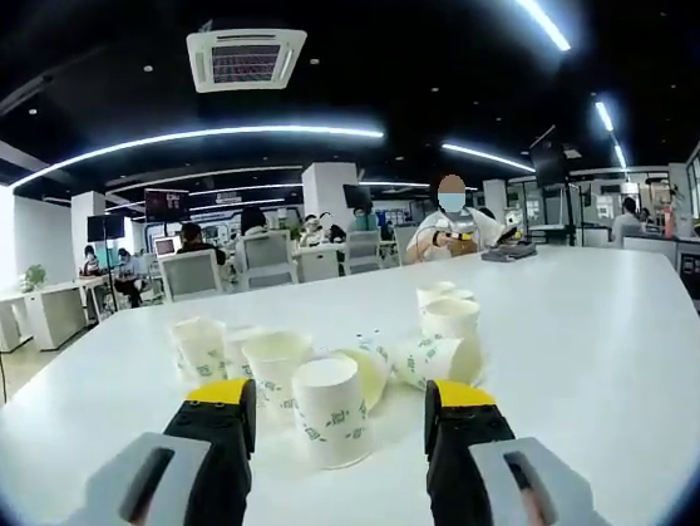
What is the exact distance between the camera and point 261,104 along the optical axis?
2838 mm

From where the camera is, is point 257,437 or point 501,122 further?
point 501,122

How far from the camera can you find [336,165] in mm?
5283

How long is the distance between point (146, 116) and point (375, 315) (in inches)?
145.95

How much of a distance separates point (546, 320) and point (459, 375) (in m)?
0.303

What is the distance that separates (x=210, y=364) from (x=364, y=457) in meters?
0.210

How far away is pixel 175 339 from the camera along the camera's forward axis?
0.277 meters

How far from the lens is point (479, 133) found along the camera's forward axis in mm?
4073

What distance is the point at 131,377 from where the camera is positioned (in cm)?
28.4

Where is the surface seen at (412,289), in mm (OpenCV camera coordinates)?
(180, 76, 756)

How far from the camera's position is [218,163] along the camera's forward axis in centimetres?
447.0

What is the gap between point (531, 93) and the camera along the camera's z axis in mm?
2452

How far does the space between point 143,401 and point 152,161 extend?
521.5 cm

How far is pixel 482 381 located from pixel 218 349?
0.321 metres

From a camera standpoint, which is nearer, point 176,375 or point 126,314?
point 176,375

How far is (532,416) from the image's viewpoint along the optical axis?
7.30 inches

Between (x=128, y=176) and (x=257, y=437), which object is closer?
(x=257, y=437)

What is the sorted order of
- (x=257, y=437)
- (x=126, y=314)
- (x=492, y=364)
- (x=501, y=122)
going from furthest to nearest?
1. (x=501, y=122)
2. (x=126, y=314)
3. (x=492, y=364)
4. (x=257, y=437)

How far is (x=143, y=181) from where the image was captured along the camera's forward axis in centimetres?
396.1

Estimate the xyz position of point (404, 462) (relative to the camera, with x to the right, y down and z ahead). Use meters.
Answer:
(0.046, 0.165, 0.172)

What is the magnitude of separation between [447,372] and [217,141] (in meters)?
4.626

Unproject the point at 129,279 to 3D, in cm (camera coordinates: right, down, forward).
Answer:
(-310.1, 23.0, 279.5)

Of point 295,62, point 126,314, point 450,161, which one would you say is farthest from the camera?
point 450,161
